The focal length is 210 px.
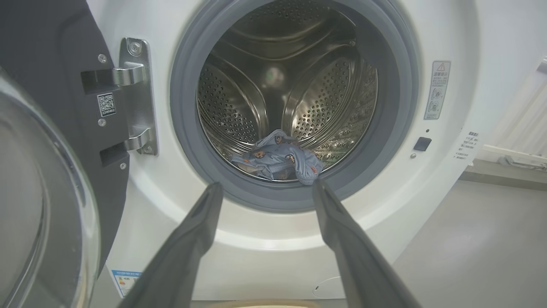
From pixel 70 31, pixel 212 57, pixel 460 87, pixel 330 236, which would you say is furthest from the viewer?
pixel 212 57

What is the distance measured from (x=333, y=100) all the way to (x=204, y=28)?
472mm

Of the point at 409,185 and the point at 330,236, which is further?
the point at 409,185

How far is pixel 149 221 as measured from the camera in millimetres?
324

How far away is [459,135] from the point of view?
0.992 feet

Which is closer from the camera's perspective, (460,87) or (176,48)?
(176,48)

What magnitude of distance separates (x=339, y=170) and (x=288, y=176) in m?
0.098

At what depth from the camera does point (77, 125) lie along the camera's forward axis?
0.169m

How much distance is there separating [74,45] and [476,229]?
1444mm

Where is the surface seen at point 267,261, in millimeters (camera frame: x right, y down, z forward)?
(-15, 188, 410)

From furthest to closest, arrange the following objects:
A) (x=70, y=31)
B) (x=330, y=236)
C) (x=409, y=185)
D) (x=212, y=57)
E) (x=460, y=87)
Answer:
(x=212, y=57) → (x=409, y=185) → (x=460, y=87) → (x=70, y=31) → (x=330, y=236)

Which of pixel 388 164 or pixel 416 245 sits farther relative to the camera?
pixel 416 245

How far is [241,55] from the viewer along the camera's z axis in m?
0.548

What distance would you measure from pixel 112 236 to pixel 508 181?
2.202 meters

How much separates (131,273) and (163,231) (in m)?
0.147

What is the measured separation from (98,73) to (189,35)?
0.096 metres

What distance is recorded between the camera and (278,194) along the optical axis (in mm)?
375

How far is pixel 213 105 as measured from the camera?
607mm

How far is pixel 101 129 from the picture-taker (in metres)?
0.193

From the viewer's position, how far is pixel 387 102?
305 mm

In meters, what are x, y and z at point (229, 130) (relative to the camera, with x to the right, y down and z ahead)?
(-0.141, -0.109, 0.641)

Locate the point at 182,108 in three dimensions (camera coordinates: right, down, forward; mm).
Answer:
(-115, -71, 257)

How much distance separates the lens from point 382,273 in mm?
57
